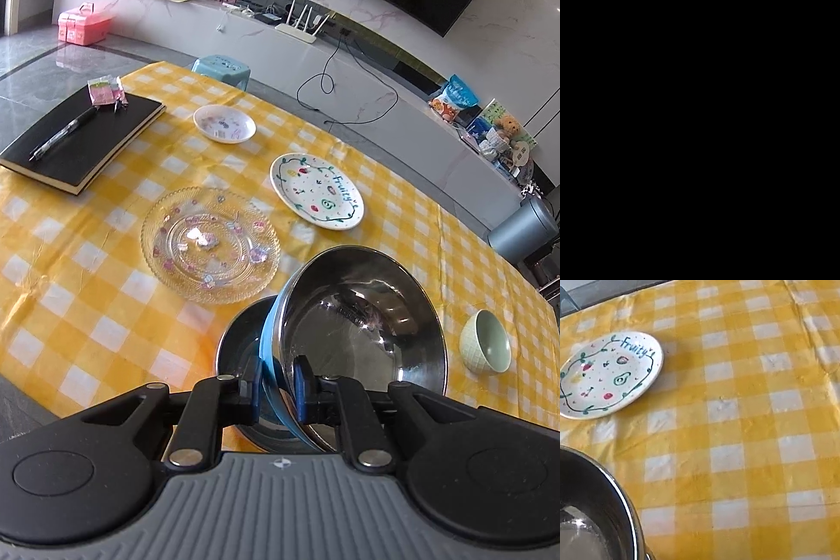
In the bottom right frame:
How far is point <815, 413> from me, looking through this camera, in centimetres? 35 cm
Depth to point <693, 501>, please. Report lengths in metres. 0.32 m
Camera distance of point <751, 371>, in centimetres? 40 cm
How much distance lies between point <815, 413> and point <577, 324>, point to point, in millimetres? 387 mm
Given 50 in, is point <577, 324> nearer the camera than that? yes
